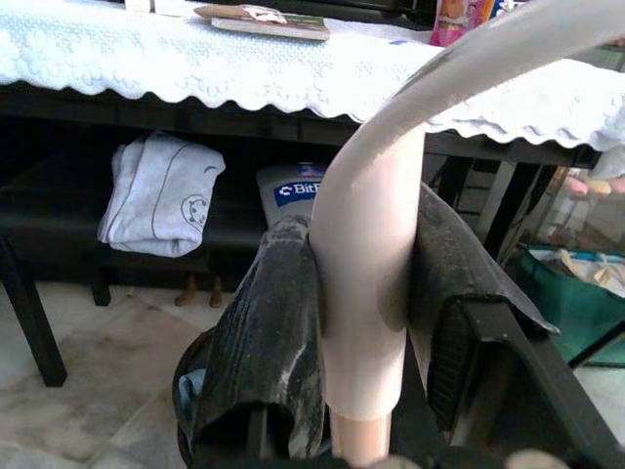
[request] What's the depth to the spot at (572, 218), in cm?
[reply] 126.6
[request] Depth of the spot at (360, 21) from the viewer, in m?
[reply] 0.797
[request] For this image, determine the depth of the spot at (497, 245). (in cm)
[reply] 89.7
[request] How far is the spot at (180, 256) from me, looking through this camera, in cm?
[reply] 62.4
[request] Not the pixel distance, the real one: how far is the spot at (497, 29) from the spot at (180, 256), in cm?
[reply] 61.5
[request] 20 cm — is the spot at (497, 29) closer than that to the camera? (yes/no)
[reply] yes
